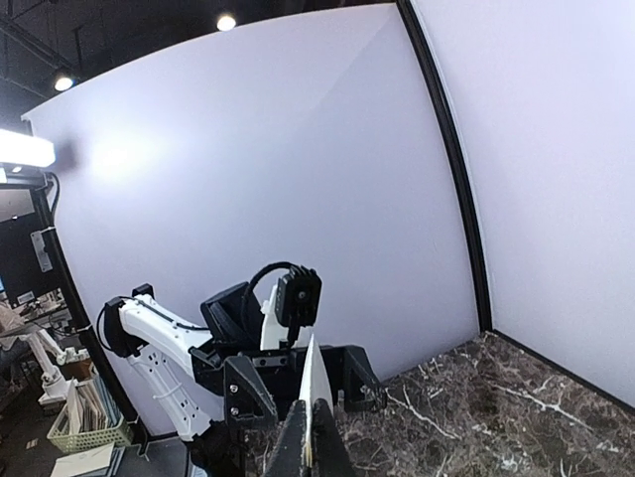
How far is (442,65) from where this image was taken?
0.737 m

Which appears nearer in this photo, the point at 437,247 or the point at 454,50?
the point at 454,50

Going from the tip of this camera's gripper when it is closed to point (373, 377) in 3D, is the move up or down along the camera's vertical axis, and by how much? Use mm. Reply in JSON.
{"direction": "down", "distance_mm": 69}

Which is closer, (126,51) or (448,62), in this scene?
(448,62)

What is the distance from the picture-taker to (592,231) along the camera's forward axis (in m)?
0.458

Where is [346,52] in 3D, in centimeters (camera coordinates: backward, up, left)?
(-73.4, 45.0, -9.3)

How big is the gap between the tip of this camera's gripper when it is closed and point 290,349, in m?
0.230

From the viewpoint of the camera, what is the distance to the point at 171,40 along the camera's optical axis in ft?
9.584

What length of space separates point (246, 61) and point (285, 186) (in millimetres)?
306

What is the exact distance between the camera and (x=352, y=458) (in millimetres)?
567

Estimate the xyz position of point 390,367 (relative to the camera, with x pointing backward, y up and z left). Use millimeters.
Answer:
(-854, -343, -221)

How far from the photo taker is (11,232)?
655mm

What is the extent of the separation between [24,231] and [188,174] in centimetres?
51.1

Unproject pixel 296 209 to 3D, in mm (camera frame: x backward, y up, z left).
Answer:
(-760, 67, 27)

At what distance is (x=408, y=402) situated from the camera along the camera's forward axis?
0.680 meters

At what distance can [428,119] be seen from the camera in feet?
2.602

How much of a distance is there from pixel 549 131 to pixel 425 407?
61.2 cm

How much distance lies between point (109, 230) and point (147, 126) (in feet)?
0.815

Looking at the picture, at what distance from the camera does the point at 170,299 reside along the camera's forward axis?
73.2cm

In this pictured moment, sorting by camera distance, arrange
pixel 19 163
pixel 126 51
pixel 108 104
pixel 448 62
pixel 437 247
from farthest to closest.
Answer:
pixel 126 51 → pixel 437 247 → pixel 448 62 → pixel 108 104 → pixel 19 163

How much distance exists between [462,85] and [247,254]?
644 millimetres

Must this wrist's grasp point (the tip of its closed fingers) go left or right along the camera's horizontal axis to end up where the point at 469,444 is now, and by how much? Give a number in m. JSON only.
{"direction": "right", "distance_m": 0.297}

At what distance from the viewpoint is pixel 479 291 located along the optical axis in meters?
0.860

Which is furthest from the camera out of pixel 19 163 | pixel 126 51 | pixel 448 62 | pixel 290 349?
pixel 126 51

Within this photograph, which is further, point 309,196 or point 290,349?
point 309,196

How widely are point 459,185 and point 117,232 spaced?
84.1cm

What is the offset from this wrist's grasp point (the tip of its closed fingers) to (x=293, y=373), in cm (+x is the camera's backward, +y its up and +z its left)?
(-21.0, -7.4, 1.5)
